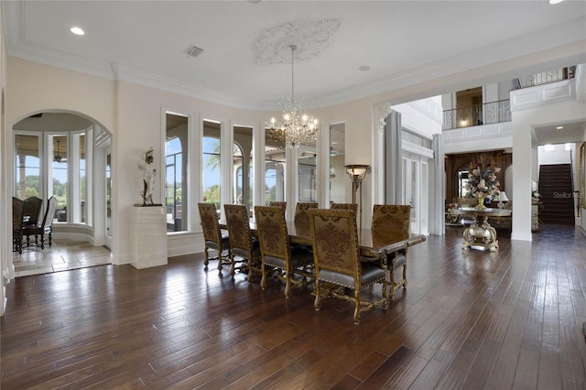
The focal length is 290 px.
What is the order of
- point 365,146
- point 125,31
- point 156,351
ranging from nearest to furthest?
point 156,351 < point 125,31 < point 365,146

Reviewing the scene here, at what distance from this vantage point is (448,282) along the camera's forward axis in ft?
13.0

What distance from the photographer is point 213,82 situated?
227 inches

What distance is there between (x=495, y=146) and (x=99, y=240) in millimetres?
13110

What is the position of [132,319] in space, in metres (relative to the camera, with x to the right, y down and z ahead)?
(-1.56, 1.20, 2.85)

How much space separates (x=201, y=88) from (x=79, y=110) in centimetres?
220

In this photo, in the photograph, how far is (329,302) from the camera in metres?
3.28

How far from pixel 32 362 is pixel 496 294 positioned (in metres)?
4.51

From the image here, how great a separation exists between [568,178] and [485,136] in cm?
435

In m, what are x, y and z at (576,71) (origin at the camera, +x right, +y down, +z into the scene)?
(5.87, -2.55, 6.08)

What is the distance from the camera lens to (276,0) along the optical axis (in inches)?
129

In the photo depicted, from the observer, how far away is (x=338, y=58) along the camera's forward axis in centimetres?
465

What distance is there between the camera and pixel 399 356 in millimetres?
2189

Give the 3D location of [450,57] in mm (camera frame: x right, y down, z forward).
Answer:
(2470, -2168, 4617)

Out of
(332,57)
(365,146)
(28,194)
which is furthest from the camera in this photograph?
(28,194)

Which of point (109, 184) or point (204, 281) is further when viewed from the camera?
point (109, 184)

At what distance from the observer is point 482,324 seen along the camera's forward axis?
8.85 ft

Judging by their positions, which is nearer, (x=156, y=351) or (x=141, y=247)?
(x=156, y=351)

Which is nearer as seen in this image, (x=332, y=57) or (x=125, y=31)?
(x=125, y=31)

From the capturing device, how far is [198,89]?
5.98 meters

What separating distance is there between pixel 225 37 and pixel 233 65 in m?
0.91

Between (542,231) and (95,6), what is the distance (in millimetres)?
12090

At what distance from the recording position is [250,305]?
3.20 metres
